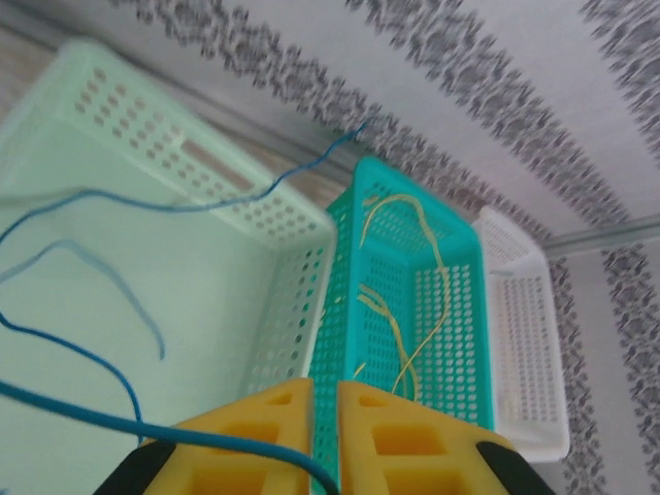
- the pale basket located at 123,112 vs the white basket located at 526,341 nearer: The pale basket.
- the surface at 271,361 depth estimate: 35.9 centimetres.
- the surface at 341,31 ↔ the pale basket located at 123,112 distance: 19.9 centimetres.
